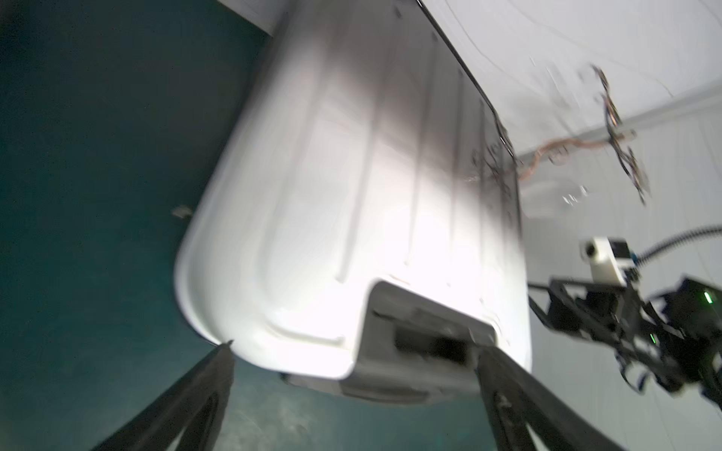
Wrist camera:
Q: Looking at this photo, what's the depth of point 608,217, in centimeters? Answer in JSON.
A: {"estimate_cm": 61.4}
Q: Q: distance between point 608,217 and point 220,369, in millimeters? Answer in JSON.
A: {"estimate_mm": 844}
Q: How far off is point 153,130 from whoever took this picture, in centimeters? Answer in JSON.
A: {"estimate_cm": 30.0}
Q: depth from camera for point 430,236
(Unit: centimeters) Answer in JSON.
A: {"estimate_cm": 21.9}
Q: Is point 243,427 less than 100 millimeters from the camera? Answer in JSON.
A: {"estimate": false}
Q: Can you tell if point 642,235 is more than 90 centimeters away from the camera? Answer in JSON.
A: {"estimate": false}
